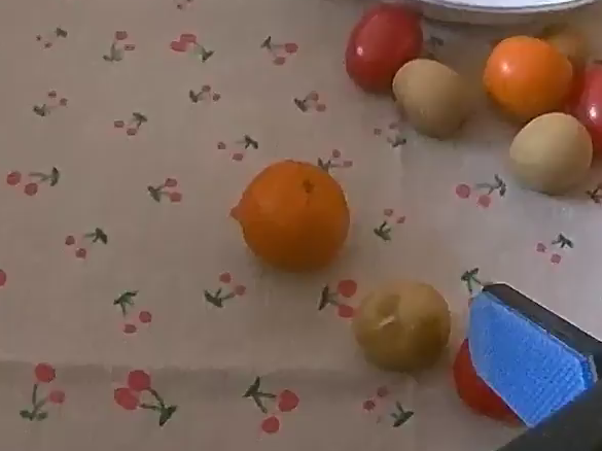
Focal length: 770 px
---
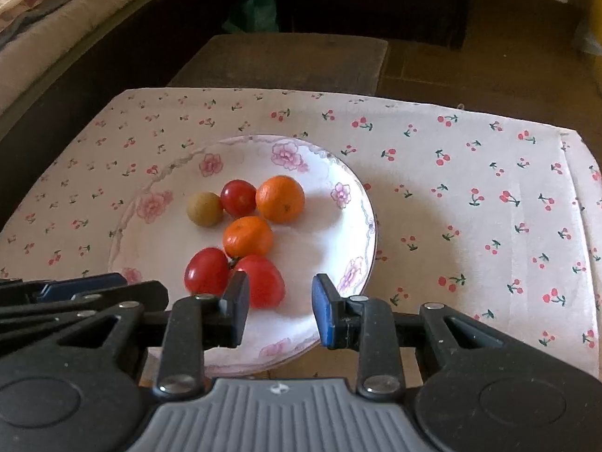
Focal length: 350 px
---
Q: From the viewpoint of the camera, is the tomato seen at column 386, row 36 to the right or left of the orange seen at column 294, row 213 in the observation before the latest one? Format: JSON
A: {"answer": "right"}
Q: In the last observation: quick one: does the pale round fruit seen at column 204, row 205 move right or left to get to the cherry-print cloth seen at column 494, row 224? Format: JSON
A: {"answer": "right"}
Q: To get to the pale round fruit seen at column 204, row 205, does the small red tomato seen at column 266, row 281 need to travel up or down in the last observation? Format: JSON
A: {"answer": "up"}
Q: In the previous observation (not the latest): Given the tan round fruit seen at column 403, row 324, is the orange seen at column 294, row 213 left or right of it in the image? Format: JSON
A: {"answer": "left"}
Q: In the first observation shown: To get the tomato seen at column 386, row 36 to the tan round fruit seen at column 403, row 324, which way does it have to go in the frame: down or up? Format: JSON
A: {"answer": "down"}
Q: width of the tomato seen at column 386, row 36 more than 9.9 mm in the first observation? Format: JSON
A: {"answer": true}
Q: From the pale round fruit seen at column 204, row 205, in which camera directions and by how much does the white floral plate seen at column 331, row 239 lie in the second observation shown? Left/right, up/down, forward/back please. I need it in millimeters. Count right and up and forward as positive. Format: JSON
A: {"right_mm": 91, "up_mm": -23, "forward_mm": -20}
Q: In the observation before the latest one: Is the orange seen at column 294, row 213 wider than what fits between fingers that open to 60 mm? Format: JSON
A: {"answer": false}
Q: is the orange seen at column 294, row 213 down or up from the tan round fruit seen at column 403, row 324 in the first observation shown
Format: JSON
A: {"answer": "up"}
